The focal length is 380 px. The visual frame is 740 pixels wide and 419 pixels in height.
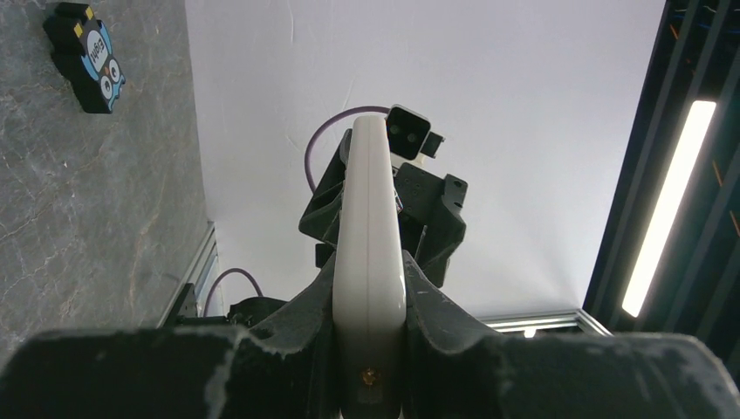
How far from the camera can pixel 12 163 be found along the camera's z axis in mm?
223

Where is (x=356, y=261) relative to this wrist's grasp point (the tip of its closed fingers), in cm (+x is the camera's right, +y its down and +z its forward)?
(-0.3, -0.7, -6.1)

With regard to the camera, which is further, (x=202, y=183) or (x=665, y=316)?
(x=665, y=316)

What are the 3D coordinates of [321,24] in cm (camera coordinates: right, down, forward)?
(-9.6, -32.7, 66.0)

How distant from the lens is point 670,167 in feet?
6.254

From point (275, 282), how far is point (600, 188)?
2.594ft

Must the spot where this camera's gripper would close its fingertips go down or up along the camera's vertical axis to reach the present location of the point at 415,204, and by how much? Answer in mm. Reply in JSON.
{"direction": "up", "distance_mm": 24}

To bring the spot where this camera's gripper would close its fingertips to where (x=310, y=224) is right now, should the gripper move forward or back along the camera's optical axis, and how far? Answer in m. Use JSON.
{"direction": "forward", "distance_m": 0.117}

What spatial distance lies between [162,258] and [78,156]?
210 mm

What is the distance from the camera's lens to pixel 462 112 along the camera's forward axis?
0.763 metres

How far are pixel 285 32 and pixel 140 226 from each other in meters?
0.422

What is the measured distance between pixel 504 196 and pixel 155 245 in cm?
69.1

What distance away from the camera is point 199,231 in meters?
0.643

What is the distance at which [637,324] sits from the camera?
2111 mm

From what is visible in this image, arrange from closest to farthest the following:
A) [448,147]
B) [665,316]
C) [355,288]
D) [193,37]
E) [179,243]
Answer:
1. [355,288]
2. [179,243]
3. [193,37]
4. [448,147]
5. [665,316]

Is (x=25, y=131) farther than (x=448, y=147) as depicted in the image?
No

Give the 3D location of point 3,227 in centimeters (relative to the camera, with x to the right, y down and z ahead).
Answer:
(-21.5, 1.0, 21.6)

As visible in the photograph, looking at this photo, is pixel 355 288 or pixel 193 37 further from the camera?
pixel 193 37

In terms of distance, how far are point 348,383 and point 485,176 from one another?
2.585ft

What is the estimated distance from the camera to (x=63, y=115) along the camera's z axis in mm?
272

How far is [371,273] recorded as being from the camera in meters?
0.085

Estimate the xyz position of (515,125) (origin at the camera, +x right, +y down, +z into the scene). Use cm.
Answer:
(29.4, -18.0, 79.3)

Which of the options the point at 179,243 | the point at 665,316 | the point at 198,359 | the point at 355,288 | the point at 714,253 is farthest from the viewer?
the point at 665,316

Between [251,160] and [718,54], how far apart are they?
2.196m

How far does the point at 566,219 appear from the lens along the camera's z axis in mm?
909

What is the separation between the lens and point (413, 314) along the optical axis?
0.087 m

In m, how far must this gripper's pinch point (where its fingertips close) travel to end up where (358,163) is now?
0.039
